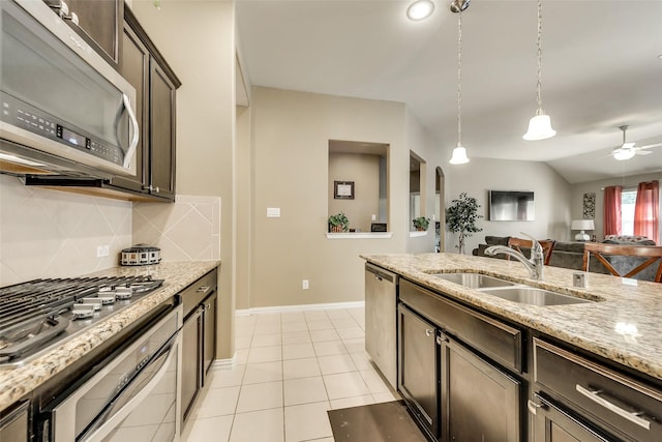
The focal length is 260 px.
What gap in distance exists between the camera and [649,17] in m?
2.22

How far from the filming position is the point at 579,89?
137 inches

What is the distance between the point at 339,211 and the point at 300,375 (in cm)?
345

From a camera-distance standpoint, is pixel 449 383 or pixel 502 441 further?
pixel 449 383

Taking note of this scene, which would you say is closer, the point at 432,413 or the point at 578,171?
the point at 432,413

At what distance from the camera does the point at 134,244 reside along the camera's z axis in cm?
191

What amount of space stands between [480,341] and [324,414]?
3.69 ft

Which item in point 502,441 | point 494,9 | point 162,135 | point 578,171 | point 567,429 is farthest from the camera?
point 578,171

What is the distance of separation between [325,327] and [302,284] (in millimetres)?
713

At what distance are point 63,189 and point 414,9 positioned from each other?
8.84 feet

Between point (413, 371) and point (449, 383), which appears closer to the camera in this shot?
point (449, 383)

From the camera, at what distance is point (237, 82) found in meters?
2.71

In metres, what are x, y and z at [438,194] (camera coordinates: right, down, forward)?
(2.94, -0.74, 7.26)

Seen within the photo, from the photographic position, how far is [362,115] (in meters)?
3.73

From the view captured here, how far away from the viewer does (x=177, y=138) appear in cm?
203

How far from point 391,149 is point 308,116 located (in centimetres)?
126

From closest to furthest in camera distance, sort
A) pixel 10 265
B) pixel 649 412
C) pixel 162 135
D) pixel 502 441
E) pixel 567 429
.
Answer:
1. pixel 649 412
2. pixel 567 429
3. pixel 502 441
4. pixel 10 265
5. pixel 162 135

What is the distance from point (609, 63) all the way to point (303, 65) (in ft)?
11.1

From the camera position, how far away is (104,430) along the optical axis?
2.28 feet

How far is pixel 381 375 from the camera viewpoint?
6.71 ft

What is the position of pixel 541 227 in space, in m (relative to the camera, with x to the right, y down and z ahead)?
(6.16, 0.18, 7.73)

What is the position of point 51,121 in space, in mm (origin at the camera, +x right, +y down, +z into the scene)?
(-821, -291, 774)

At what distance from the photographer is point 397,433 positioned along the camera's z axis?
148cm
